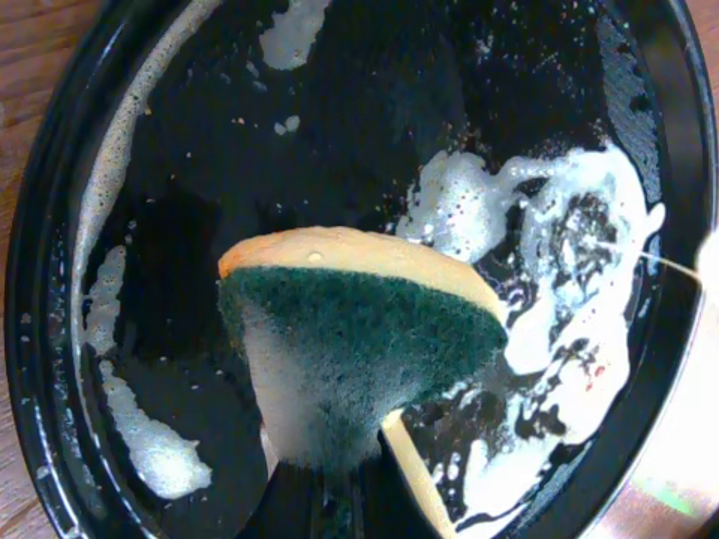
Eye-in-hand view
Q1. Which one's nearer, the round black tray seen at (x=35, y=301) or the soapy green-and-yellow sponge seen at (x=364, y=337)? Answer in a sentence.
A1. Looking at the round black tray seen at (x=35, y=301) and the soapy green-and-yellow sponge seen at (x=364, y=337), the camera sits closer to the soapy green-and-yellow sponge.

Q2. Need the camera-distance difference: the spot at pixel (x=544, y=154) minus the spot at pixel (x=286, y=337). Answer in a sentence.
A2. The spot at pixel (x=544, y=154) is more remote from the camera than the spot at pixel (x=286, y=337) by 16.1 cm.

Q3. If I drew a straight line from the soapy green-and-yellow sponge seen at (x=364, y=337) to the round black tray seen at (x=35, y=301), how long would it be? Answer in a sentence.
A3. The actual distance between the soapy green-and-yellow sponge seen at (x=364, y=337) and the round black tray seen at (x=35, y=301) is close to 11.1 cm.

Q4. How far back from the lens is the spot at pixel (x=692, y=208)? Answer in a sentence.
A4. By my estimate, the spot at pixel (x=692, y=208) is 29.5 cm from the camera.

